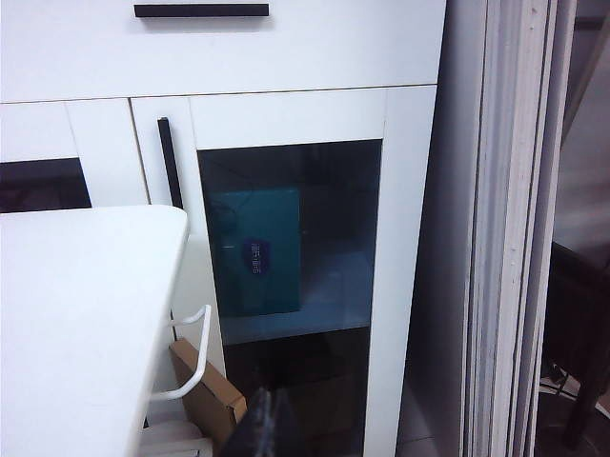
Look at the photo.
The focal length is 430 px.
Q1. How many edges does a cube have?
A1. A cube has 12 edges.

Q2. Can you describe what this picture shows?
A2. It shows a white cabinet with a dark glass door and a teal box behind the glass, with a white surface at the left and a cardboard box low down beside it.

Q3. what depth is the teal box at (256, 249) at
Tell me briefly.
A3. It's about 67.1 cm away.

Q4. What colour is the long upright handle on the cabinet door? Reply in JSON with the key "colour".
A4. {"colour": "black"}

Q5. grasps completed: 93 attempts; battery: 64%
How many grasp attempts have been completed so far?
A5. 93 grasp attempts have been completed.

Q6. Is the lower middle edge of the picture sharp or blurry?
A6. The lower middle edge looks dark and blurry.

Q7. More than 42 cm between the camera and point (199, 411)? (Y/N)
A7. Y

